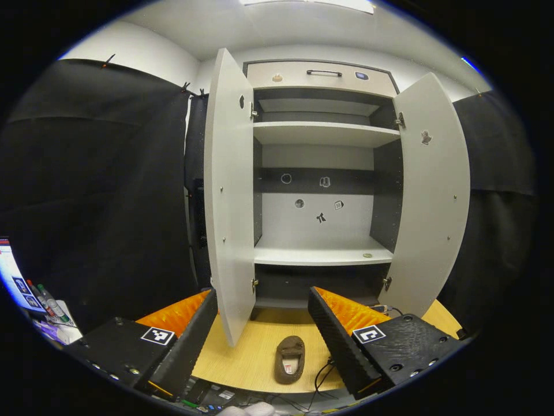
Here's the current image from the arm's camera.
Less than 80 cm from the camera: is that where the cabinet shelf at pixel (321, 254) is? Yes
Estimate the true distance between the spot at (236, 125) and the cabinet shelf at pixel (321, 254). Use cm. 50.0 cm
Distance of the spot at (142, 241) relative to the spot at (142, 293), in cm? 34.5 cm
